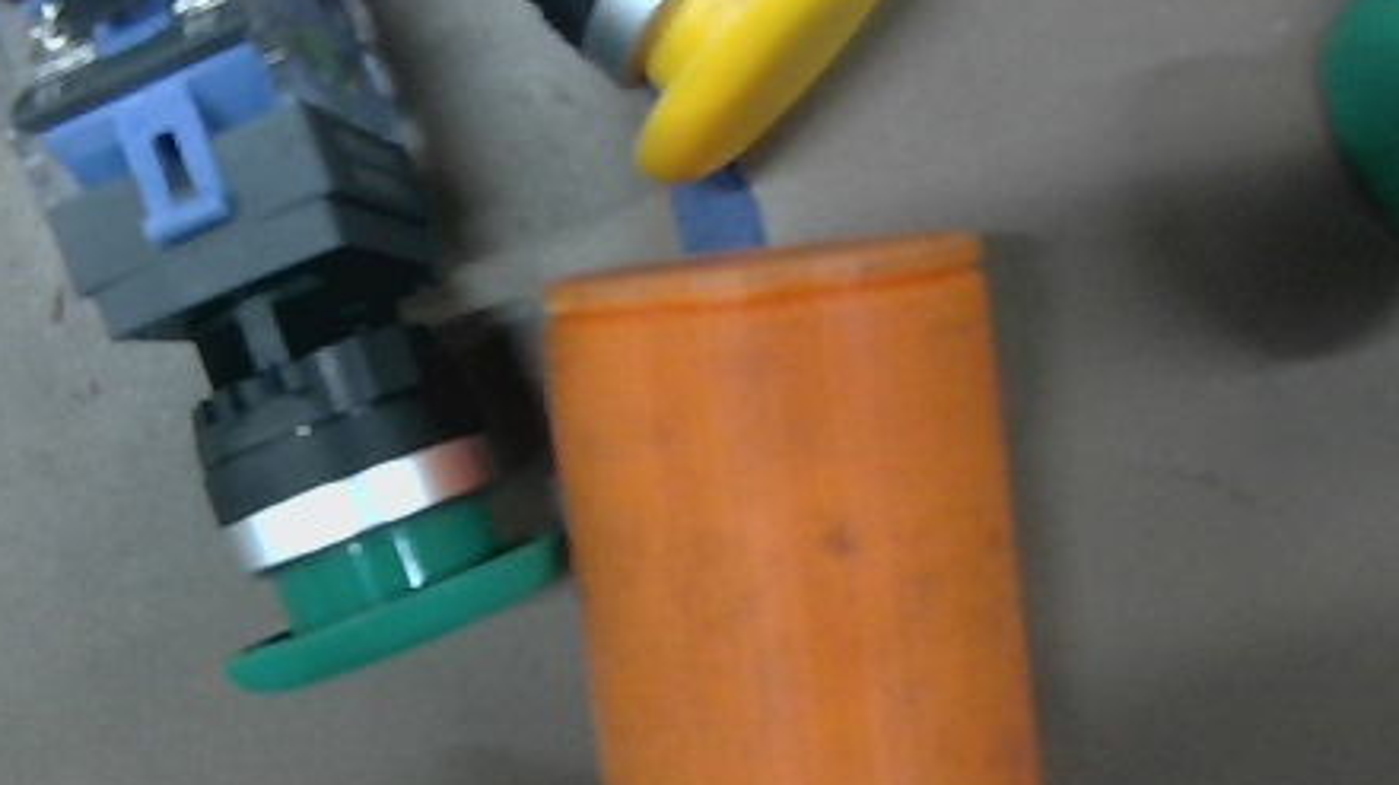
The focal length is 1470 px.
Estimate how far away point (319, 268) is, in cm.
15.0
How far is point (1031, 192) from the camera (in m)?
0.173
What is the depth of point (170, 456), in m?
0.188
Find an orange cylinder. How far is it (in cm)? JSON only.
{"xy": [777, 417], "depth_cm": 13.3}
